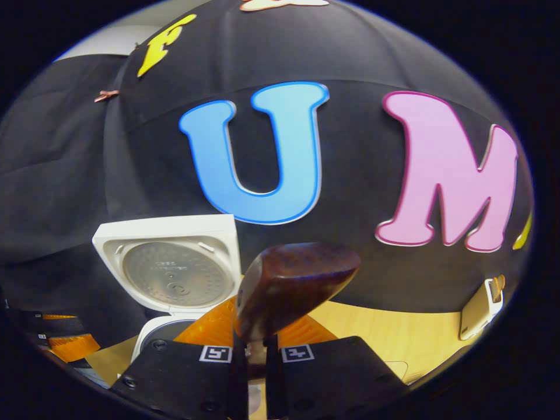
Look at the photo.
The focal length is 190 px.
Looking at this photo, what's the depth of the spoon at (297, 279) (inches)? 2.1 in
Compute the norm of the vector from the lid at (171, 266) to the spoon at (297, 279). Answer in inches. 10.2 in
What is the depth value of the spot at pixel (149, 181) (inches)? 18.0 in
please estimate depth for the spot at pixel (244, 90)
Answer in inches. 10.3 in
What's the 3D distance the spot at pixel (143, 291) to the spot at pixel (149, 181) (inches)? 14.6 in
What is the depth value of the lid at (171, 266) (inches)? 9.3 in
Tell me the distance from the viewpoint to the spot at pixel (143, 291). Answer in inches. 9.8 in
Is the spot at pixel (379, 212) out past 20 in from the camera? Write 1 for yes and 0 for no. 0
